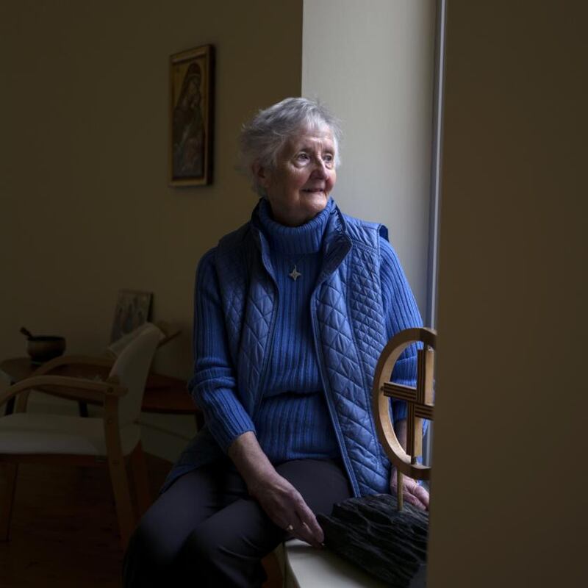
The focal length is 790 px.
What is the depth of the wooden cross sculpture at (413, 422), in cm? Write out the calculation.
Opposite edges: (406, 329), (400, 510)
Actual size: about 35.6 cm
Size in pixels = sqrt((406 - 400)^2 + (510 - 329)^2) = 181 px
Distance = focal length * actual size / size in pixels = 790 * 35.6 / 181 = 155.4 cm
